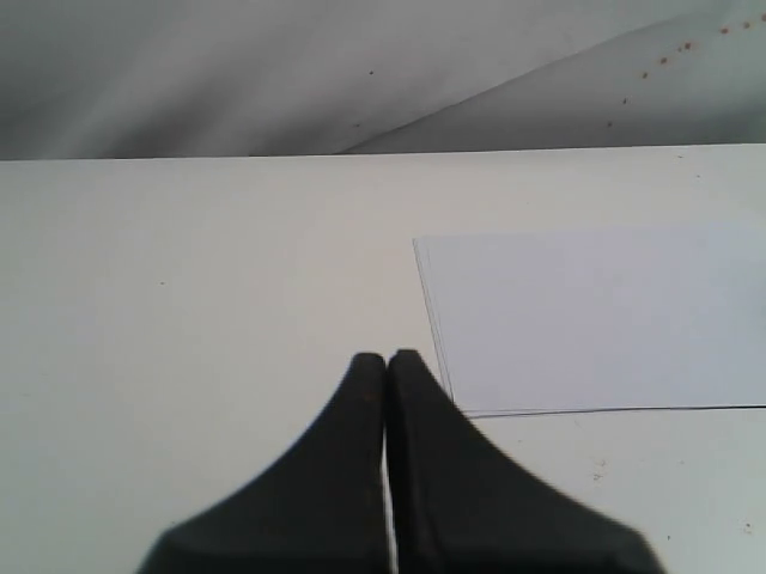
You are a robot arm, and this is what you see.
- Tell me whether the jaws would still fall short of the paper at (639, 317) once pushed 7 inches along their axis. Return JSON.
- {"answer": true}
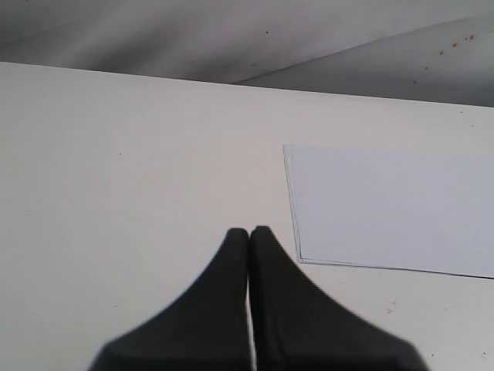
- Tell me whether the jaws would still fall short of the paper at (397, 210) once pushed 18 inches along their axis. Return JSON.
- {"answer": false}
